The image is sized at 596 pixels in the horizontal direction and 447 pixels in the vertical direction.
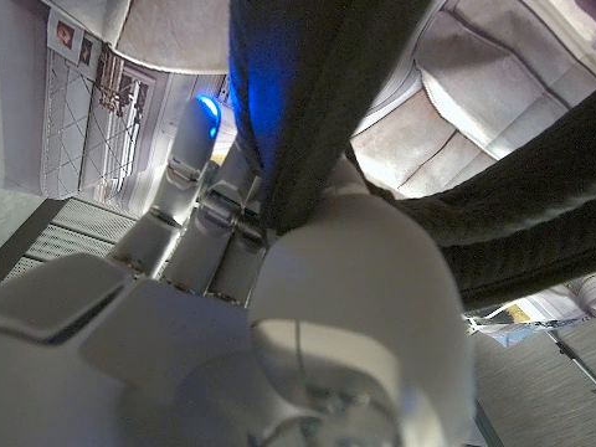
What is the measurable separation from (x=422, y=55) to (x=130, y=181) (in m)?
0.553

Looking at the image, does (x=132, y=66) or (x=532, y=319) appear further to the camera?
(x=532, y=319)

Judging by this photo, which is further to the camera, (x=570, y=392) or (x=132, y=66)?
(x=570, y=392)

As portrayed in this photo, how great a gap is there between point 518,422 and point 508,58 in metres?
2.008

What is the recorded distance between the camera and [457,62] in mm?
475

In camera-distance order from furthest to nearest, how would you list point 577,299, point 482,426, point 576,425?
point 482,426 > point 576,425 > point 577,299

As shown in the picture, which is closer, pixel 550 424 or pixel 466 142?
pixel 466 142

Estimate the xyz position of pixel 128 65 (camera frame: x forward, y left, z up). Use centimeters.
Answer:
(36.6, 24.3, 20.8)

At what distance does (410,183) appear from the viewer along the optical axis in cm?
64.7

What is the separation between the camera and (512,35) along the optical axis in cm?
47.6

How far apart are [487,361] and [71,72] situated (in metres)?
2.429

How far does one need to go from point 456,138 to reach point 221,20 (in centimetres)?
47.7

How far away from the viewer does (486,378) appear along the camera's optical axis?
1925 mm

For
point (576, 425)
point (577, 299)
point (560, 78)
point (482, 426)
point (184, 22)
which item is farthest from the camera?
point (482, 426)

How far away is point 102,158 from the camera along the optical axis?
43.2 cm

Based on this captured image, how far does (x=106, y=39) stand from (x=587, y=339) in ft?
7.532

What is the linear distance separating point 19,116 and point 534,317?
4.302 feet

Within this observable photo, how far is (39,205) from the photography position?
44.71 inches

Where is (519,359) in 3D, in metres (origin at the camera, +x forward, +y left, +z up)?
(1.822, -1.289, -0.750)

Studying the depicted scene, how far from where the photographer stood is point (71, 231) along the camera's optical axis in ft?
3.752

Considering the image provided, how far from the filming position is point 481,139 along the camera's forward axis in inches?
23.92

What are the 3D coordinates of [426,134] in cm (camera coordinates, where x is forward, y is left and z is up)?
(57.1, -23.9, 15.6)

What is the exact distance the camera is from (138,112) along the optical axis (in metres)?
0.400
